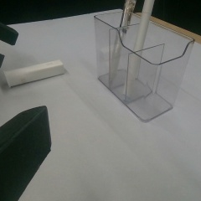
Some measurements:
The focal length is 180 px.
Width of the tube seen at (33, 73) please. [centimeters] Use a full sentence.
The physical width of the tube seen at (33, 73) comes out to 2.1 centimeters.
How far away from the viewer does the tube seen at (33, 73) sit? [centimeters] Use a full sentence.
From the lens, the tube seen at (33, 73) is about 28.8 centimeters away.
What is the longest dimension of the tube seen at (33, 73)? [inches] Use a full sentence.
At full length, the tube seen at (33, 73) measures close to 3.5 inches.
